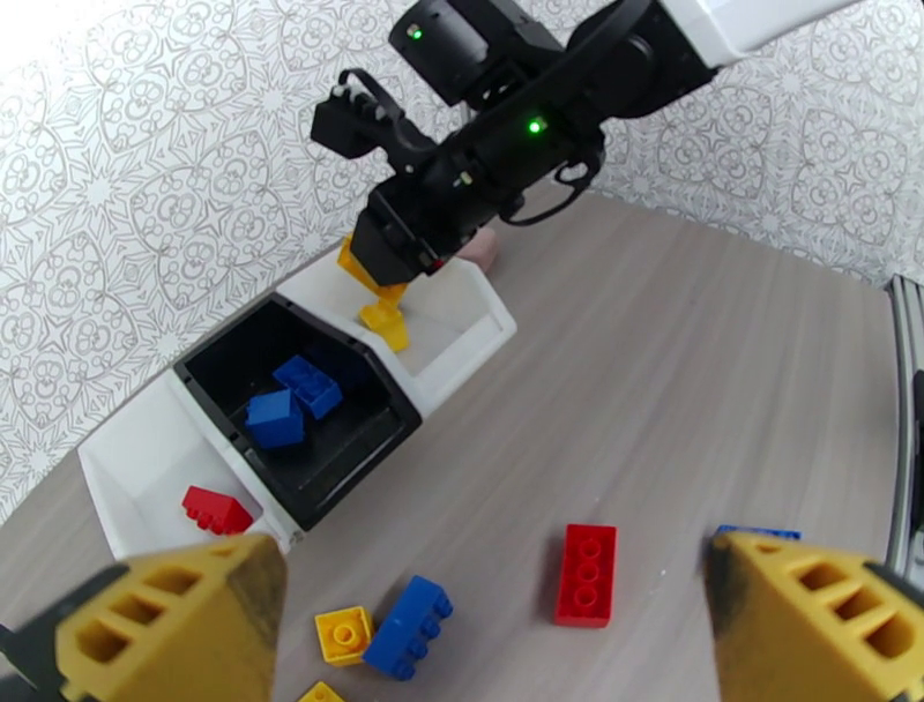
Query: Going straight to the yellow brick near (344,629) from the red lego near (588,564), does the wrist move toward the image's right or left side?
Options: right | left
Result: left
Query: Putting the yellow brick near (344,629) into the spot the red lego near (588,564) currently occupies means moving it which way in the image, left or right?
Options: left | right
Result: right
